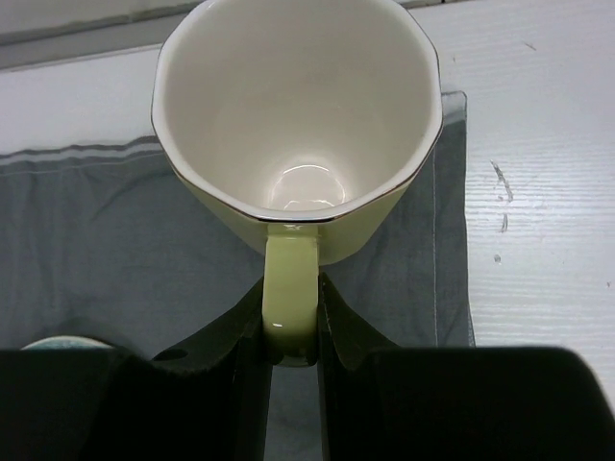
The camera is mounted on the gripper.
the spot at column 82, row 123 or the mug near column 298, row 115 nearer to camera It looks like the mug near column 298, row 115 is nearer.
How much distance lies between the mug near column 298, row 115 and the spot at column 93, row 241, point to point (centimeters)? Around 21.9 cm.
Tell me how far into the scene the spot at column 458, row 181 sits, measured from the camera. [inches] Around 9.4 in.
